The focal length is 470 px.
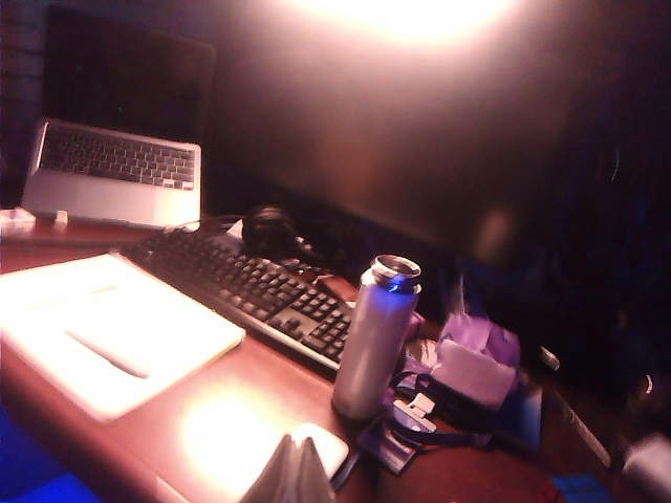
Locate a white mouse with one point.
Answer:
[322, 444]

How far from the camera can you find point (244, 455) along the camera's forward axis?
490 mm

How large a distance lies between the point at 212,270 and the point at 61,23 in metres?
0.61

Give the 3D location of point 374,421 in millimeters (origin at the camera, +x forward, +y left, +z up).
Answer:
(573, -37, -203)

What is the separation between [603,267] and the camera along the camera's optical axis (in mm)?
839

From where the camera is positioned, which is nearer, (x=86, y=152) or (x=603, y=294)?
(x=603, y=294)

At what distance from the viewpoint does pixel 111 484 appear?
17.51 inches

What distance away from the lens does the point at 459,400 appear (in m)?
0.63

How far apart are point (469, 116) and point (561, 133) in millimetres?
139

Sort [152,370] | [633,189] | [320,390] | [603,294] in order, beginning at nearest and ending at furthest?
[152,370] < [320,390] < [633,189] < [603,294]

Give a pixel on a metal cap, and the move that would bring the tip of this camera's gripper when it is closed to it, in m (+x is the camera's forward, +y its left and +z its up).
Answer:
(396,270), offset (0.428, -0.067, 0.018)

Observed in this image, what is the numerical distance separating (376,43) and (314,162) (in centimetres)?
24.4

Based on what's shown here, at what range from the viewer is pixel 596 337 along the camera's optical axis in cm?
83.5

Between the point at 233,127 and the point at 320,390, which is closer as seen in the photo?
the point at 320,390

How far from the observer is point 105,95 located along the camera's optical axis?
39.46 inches

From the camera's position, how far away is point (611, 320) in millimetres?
822

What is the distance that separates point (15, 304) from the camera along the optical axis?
0.61m

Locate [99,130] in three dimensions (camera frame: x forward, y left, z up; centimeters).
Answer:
(100.4, 51.5, 25.7)

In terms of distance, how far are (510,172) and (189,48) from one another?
2.345 feet
